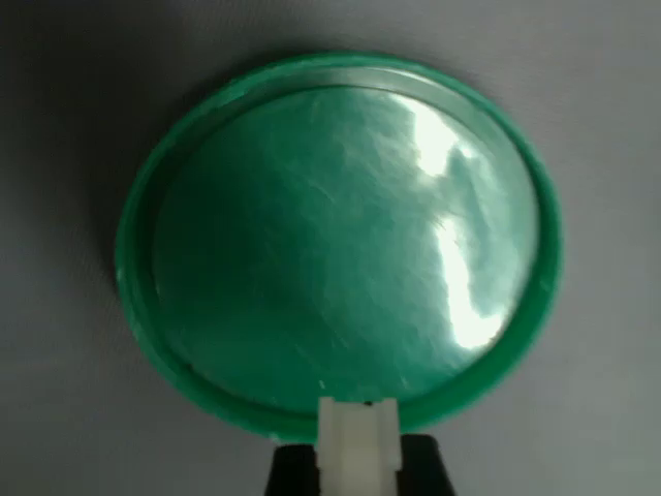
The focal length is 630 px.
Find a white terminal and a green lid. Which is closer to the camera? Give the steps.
White terminal: pixel (356, 447), depth: about 9.0 cm
Green lid: pixel (341, 238), depth: about 12.8 cm
Compare the depths: 9.0 < 12.8
Closer: white terminal
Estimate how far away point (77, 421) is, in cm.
15.0
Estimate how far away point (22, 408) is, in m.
0.147
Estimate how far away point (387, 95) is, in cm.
11.6
